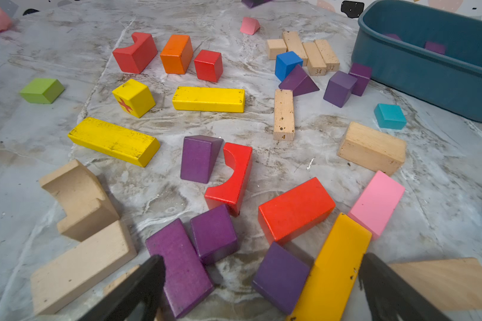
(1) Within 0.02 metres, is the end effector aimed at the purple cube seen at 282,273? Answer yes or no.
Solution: no
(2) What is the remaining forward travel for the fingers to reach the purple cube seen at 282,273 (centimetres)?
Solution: approximately 2.2 centimetres
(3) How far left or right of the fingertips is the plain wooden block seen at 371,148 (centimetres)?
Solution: 10.8 centimetres right
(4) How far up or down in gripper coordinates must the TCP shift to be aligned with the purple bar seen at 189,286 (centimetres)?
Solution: 5.4 centimetres down
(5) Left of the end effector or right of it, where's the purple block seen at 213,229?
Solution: left
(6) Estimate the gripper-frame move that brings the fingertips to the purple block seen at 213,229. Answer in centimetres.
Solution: 3.9 centimetres left, 2.7 centimetres down, 4.6 centimetres forward
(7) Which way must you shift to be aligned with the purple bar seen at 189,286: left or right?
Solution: left
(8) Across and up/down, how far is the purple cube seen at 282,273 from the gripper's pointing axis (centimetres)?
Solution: 1.2 centimetres right, 4.0 centimetres down
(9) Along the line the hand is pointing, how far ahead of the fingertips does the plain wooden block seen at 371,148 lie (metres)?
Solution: approximately 0.121 metres
